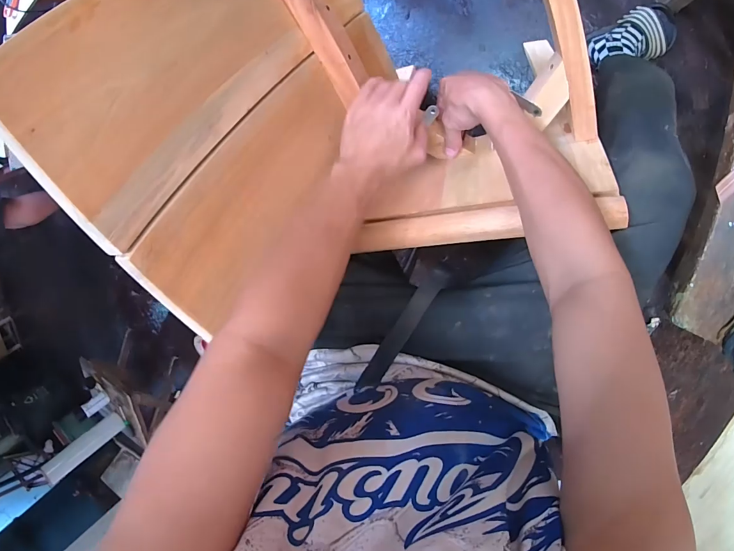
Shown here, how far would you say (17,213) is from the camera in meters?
1.255

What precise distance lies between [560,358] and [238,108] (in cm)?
35.7

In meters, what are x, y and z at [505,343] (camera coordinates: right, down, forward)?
(0.158, 0.076, 0.422)

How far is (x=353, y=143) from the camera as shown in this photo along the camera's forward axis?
423 mm

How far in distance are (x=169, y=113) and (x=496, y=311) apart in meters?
0.387

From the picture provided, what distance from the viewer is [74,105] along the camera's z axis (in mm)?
201

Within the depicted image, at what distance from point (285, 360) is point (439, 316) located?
21.6 cm

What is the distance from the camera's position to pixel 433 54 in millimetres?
815

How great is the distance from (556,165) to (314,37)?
1.044ft

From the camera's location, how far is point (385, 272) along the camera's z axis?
544 millimetres

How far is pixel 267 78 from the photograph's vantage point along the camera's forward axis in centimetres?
36.9

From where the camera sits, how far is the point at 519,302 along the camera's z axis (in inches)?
16.54

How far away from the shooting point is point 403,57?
0.844 meters

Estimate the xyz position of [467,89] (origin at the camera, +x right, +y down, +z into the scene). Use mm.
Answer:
(115, -206, 394)

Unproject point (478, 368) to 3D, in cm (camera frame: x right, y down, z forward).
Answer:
(12.8, 10.5, 42.8)

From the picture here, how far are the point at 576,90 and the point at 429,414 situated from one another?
402 millimetres

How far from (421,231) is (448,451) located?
0.833ft

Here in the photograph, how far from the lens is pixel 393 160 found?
41.8 centimetres
